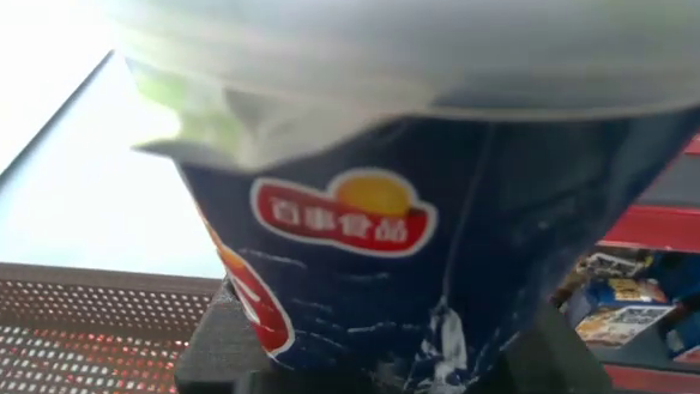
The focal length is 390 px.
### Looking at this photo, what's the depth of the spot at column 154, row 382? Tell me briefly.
About 0.379 m from the camera.

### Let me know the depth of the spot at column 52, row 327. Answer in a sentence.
It's 0.399 m away.

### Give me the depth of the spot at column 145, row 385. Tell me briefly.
Looks like 0.378 m.

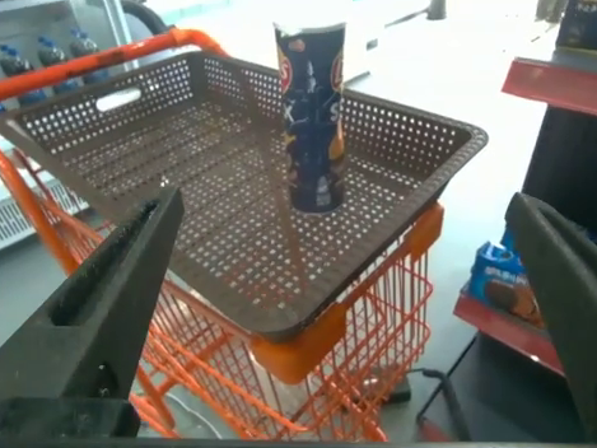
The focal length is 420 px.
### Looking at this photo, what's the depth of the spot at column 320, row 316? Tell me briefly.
About 0.336 m from the camera.

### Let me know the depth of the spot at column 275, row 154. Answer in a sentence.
It's 0.584 m away.

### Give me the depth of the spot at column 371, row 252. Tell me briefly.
Looks like 0.329 m.

